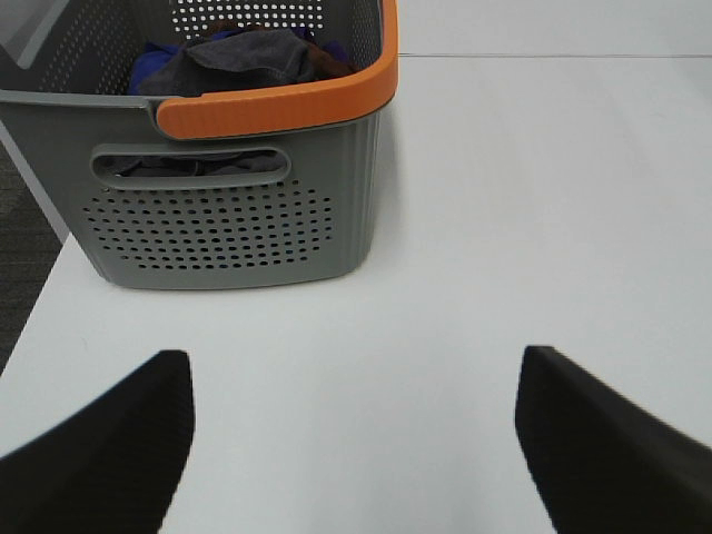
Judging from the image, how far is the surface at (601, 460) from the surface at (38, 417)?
39.8 centimetres
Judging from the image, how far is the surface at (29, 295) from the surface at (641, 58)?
132.9 centimetres
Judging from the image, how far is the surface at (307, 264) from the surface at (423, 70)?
36.2 centimetres
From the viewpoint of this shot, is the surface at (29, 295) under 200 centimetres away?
yes
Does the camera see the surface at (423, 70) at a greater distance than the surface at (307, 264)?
yes
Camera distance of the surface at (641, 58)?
70.2 centimetres
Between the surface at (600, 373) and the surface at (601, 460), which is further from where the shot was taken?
the surface at (600, 373)
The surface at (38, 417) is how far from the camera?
38.0 centimetres
